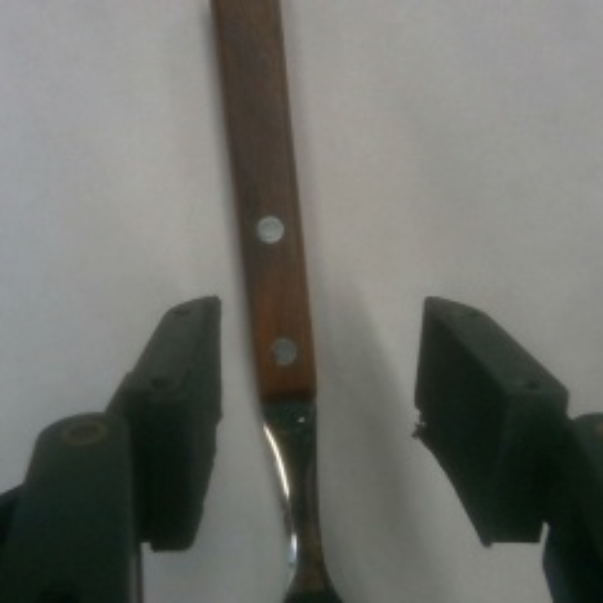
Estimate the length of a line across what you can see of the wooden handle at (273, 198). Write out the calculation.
Physical span ~ 1.4 cm
Edge pixels: (238, 203), (298, 196)
Apparent span = sqrt((298 - 238)**2 + (203 - 196)**2) = 60 px
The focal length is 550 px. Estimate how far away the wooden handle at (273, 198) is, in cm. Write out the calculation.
Depth = focal length * physical span / apparent span = 550 * 1.4 / 60 = 12.8 cm
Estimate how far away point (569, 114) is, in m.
0.134
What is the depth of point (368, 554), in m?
0.123
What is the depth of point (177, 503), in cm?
7.3
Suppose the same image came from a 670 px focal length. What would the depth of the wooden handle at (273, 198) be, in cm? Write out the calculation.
Depth = focal length * physical span / apparent span = 670 * 1.4 / 60 = 15.6 cm
